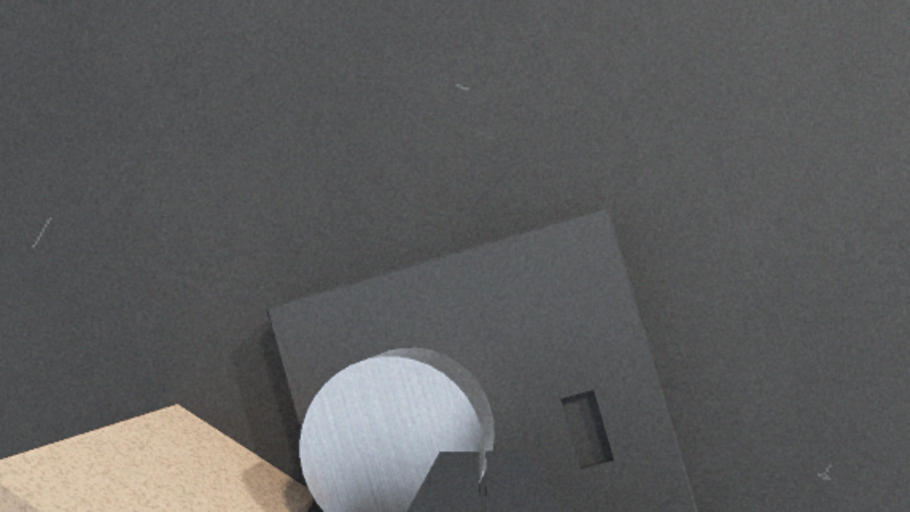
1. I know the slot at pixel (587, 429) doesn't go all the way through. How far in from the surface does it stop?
about 0.3 cm
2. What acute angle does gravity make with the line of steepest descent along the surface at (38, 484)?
about 0°
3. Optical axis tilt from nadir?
about 8°
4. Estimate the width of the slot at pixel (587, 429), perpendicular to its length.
about 0.7 cm
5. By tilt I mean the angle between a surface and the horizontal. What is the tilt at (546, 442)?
about 0°
